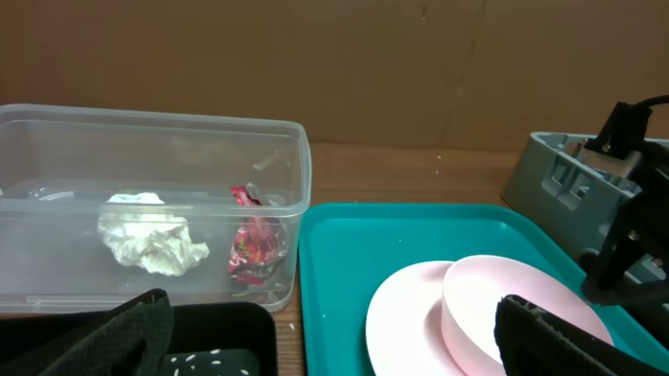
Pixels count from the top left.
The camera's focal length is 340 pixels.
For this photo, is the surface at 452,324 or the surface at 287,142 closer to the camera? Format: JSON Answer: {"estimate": "surface at 452,324"}
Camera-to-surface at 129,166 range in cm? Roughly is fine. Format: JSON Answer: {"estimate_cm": 40}
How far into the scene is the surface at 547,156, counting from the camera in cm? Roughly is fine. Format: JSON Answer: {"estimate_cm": 46}
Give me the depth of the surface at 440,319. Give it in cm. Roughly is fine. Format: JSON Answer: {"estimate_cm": 29}
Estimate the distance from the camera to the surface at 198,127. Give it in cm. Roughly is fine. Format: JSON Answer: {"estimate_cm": 38}
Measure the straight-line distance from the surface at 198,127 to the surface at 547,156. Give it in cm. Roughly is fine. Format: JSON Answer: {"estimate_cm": 45}
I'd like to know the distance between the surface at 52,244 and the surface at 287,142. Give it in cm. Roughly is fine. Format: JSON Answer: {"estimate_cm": 23}
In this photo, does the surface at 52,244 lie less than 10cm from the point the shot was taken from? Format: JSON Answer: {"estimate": false}
